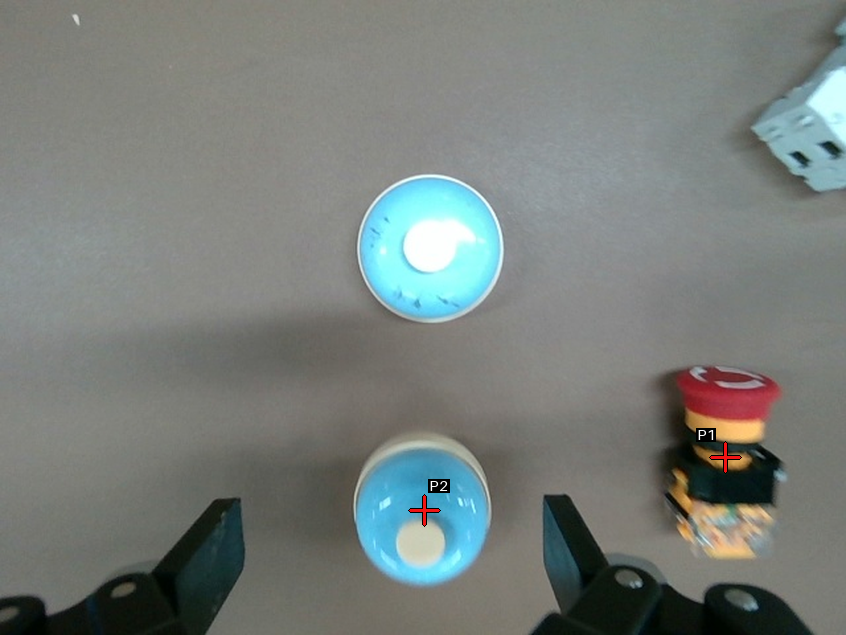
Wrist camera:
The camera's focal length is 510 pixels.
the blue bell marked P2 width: 0.057 metres
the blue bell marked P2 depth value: 0.198 metres
